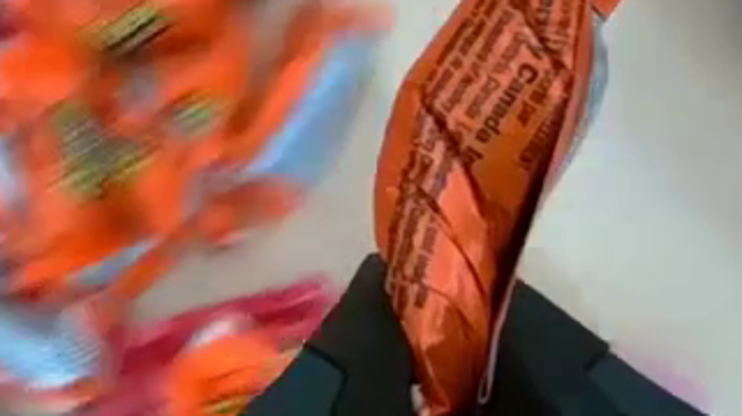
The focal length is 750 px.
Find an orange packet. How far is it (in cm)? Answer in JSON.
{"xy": [505, 84], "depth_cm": 7.7}
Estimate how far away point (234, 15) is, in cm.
25.2
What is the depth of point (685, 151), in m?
0.238
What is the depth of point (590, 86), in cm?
7.9
